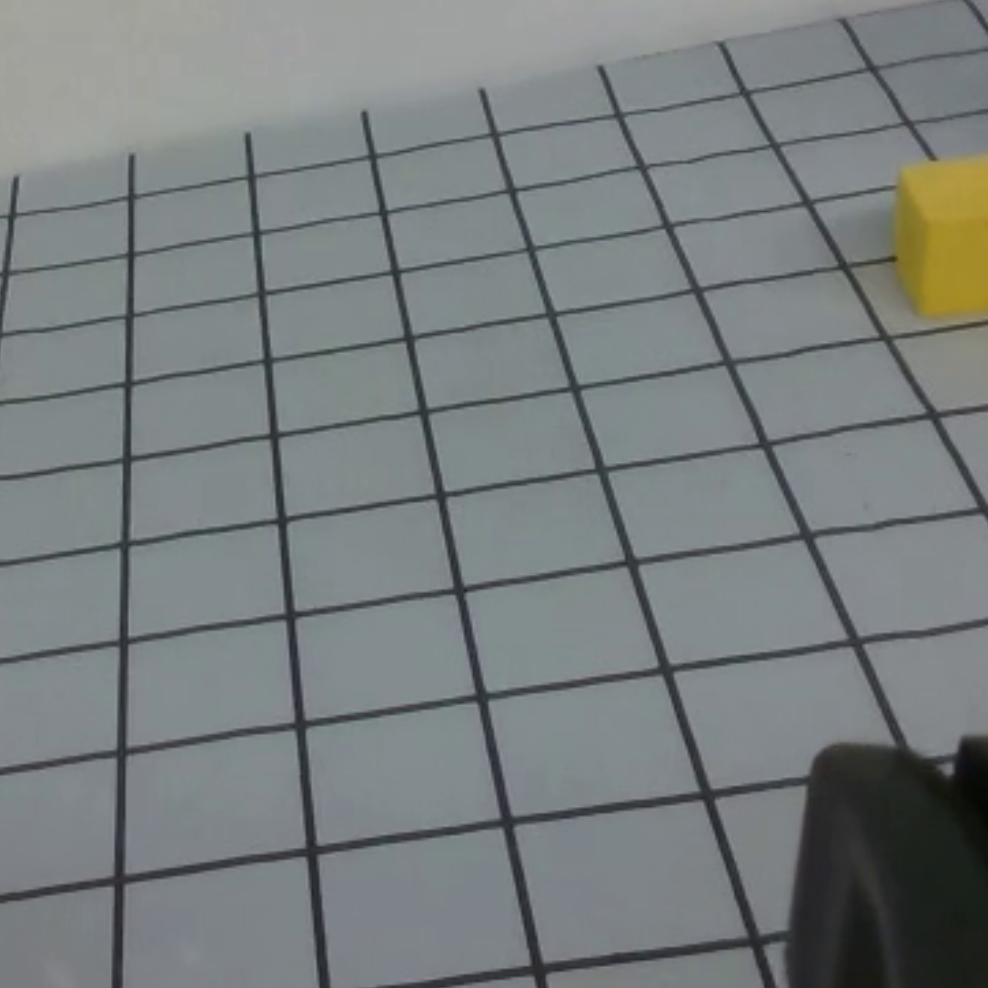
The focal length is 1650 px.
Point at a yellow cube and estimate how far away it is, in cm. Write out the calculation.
Location: (972, 214)
Edges: (971, 159), (971, 312)
Span in pixels = 312 - 159 = 153 px
Real span ≈ 4.9 cm
Depth = focal length · real span / span in pixels = 1650 · 4.9 / 153 = 52.8 cm
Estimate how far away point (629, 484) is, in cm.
50.4
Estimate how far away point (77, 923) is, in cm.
41.4
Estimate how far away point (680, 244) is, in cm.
59.7
